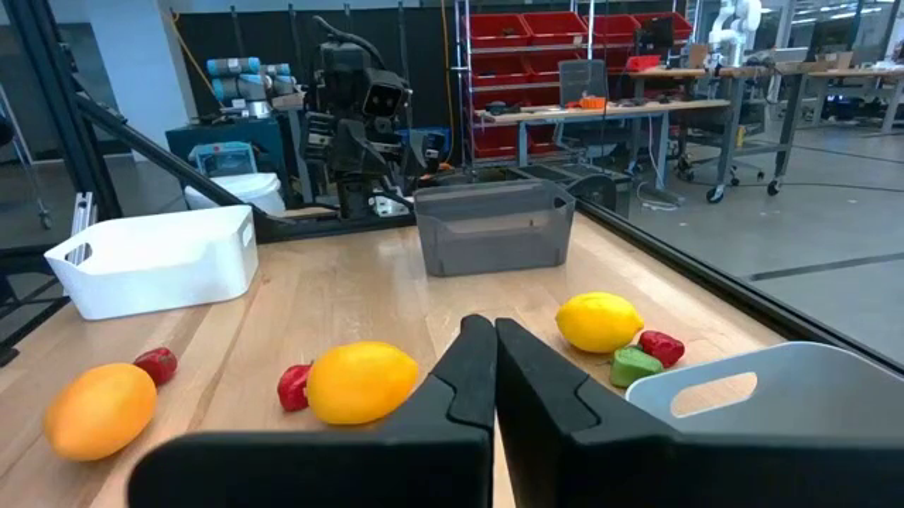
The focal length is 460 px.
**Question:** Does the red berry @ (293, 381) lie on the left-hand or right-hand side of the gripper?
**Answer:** Left for the red berry @ (293, 381).

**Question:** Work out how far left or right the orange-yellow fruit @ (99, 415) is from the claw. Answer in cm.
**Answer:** About 24.6 cm left, I think.

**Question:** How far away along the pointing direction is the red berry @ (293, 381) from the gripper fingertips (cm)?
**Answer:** 19.9 cm more.

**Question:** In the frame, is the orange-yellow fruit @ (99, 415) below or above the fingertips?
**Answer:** The orange-yellow fruit @ (99, 415) appears below the fingertips in the frame.

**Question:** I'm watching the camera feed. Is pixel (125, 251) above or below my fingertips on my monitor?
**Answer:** Pixel (125, 251) appears above the fingertips in the photo.

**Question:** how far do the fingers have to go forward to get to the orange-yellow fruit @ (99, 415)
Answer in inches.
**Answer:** That'd be 5.8 in.

